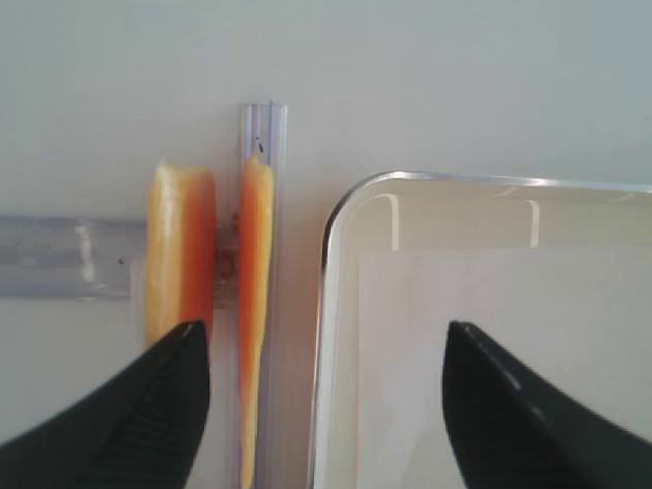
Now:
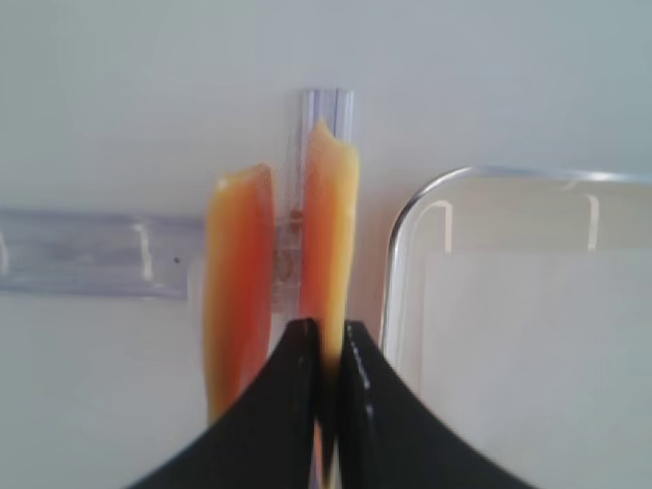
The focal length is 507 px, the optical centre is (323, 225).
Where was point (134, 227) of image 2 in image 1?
[76, 229]
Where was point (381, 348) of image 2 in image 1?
[318, 343]
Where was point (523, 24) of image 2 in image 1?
[437, 45]
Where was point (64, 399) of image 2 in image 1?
[4, 404]
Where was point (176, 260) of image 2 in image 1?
[120, 261]
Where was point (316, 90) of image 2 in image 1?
[253, 105]
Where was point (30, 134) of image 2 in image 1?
out of view
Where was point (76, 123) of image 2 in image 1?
[20, 129]
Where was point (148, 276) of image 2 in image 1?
[91, 277]
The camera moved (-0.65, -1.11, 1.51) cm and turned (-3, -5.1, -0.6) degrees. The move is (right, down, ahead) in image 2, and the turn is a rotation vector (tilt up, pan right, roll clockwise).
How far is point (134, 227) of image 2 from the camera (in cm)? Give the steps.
Same point in image 1: (76, 229)
Lens distortion: small
Corrected for the turn = (76, 229) rotated by (3, 5.1, 0.6) degrees = (130, 201)
Disparity in y = 201 − 227 = -26 px
Pixels from centre = 201 − 225 = -24 px
Depth = (focal length × move down − pixels from centre × move ahead) ÷ disparity = (507 × (-1.11) − (-24) × 1.51) ÷ (-26) = (-562.77 − (-36.24)) ÷ (-26) = -526.53 ÷ (-26) = 20.3 cm
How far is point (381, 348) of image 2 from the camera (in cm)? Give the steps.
Same point in image 1: (318, 343)
Lens distortion: small
Corrected for the turn = (318, 343) rotated by (3, 5.1, 0.6) degrees = (362, 316)
Disparity in y = 316 − 348 = -32 px
Pixels from centre = 316 − 225 = 91 px
Depth = (focal length × move down − pixels from centre × move ahead) ÷ disparity = (507 × (-1.11) − 91 × 1.51) ÷ (-32) = (-562.77 − 137.41) ÷ (-32) = -700.18 ÷ (-32) = 21.9 cm
